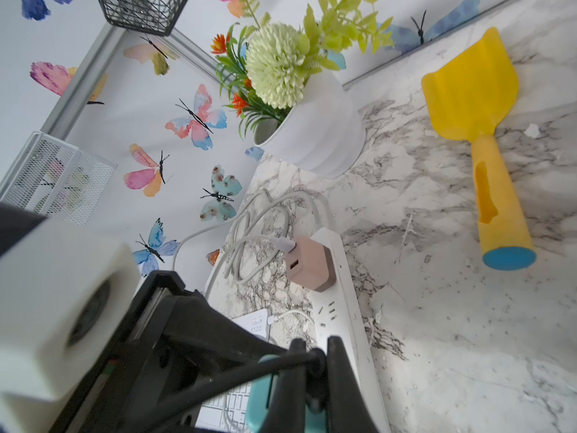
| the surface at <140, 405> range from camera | 0.10 m |
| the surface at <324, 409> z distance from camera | 0.08 m |
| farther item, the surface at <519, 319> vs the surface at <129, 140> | the surface at <129, 140> |
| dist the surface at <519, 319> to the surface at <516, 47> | 0.22 m |
